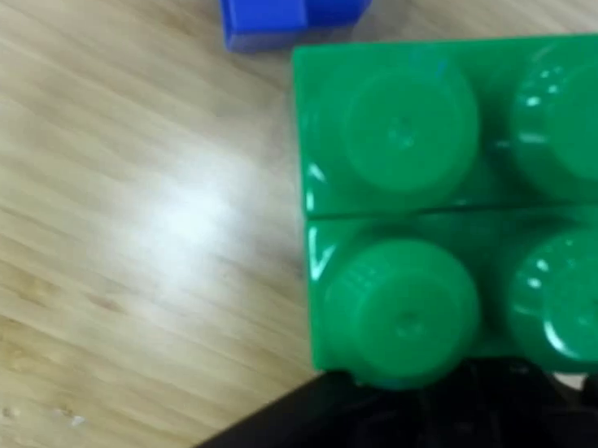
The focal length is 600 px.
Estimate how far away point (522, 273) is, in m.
0.111
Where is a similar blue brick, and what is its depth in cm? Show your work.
Location: (276, 5)
Endpoints: (222, 13), (362, 13)
Span in pixels = 362 − 222 = 140 px
Actual span ≈ 3.6 cm
Depth = focal length × actual span / span in pixels = 600 × 3.6 / 140 = 15.4 cm
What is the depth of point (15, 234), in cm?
18.0
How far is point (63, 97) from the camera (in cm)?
17.2
